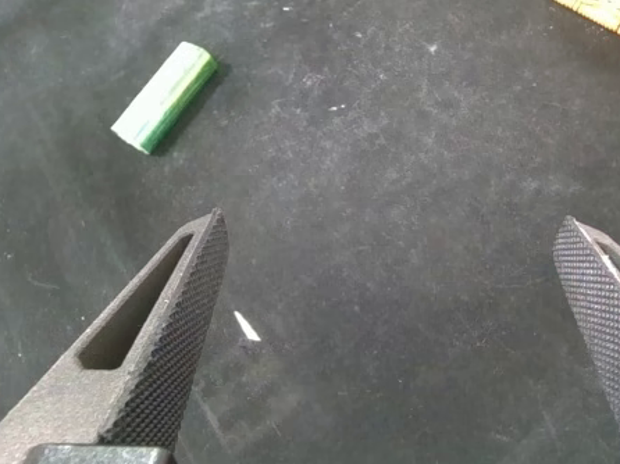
* **the pack width:** 0.032 m
* **the pack major axis length:** 0.084 m
